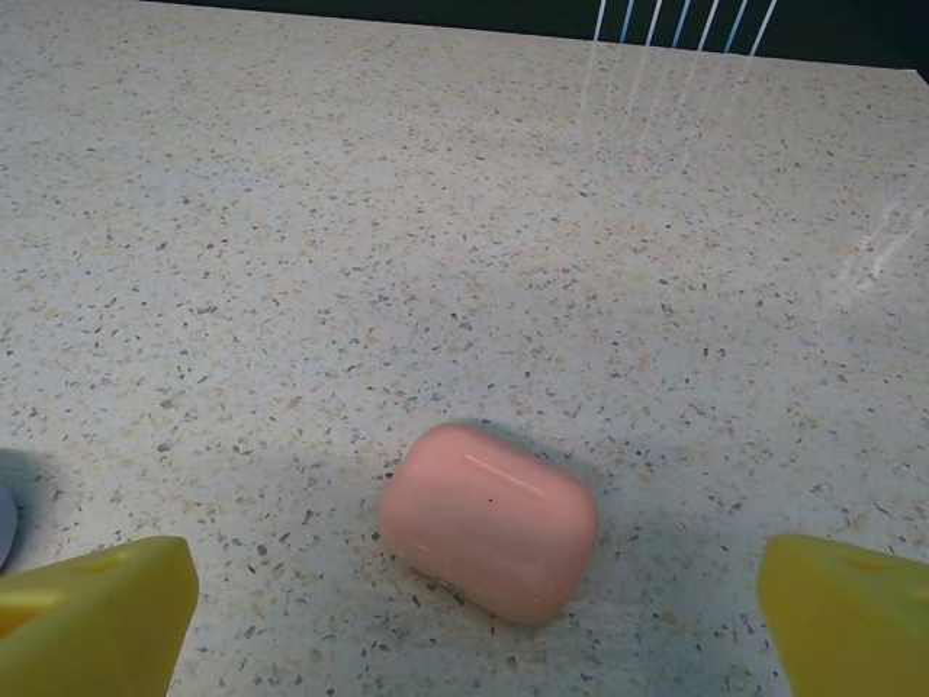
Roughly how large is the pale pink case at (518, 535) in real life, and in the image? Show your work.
Actual span ≈ 5.8 cm
Endpoints: (399, 467), (583, 573)
Apparent span = √((583 - 399)² + (573 - 467)²) = 212 px
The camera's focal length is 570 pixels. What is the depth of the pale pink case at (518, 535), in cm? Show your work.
Depth = focal length × actual span / apparent span = 570 × 5.8 / 212 = 15.6 cm
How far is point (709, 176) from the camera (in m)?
0.299
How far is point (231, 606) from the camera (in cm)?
15.5
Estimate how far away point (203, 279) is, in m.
0.233
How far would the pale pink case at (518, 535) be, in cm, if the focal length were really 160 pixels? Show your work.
Depth = focal length × actual span / apparent span = 160 × 5.8 / 212 = 4.4 cm
